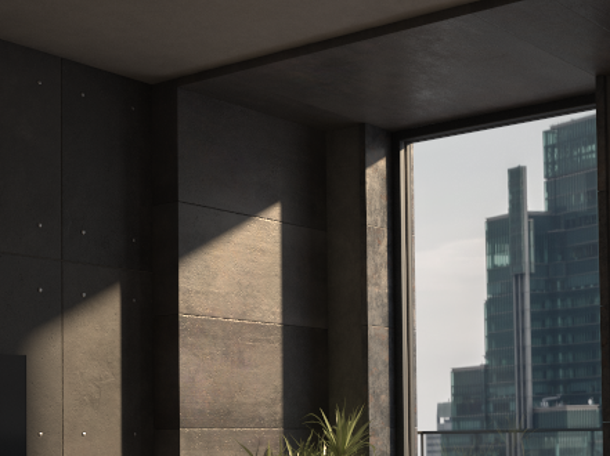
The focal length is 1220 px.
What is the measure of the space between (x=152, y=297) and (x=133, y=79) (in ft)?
3.78

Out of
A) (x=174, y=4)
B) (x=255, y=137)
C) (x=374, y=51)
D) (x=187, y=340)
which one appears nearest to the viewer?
(x=174, y=4)

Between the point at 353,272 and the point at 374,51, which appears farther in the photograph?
the point at 353,272

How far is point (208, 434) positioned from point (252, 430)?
1.11 feet

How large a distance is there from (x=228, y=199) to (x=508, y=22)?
201 cm

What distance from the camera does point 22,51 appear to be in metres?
6.28

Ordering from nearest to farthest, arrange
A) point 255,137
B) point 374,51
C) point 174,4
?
point 174,4 → point 374,51 → point 255,137

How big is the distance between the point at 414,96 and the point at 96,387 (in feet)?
7.57

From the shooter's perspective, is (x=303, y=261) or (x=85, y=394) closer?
(x=85, y=394)

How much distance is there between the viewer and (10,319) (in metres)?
6.00

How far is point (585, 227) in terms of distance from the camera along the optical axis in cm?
663

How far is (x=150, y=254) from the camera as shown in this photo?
6703 millimetres

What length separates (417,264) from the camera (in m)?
7.37

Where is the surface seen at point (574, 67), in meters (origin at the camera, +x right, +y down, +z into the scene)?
(1.37, -0.82, 6.25)

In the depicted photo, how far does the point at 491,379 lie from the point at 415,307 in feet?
2.31

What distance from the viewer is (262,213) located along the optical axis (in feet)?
23.3

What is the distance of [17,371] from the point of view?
5.88 m

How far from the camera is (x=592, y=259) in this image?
6577mm

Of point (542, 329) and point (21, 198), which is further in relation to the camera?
point (542, 329)

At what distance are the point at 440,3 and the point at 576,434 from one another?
2460 mm

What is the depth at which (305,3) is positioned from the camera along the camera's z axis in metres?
5.61

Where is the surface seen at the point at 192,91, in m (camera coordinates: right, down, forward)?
(-0.58, -0.71, 6.83)

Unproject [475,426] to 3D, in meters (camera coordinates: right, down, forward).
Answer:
(0.97, 1.14, 6.94)
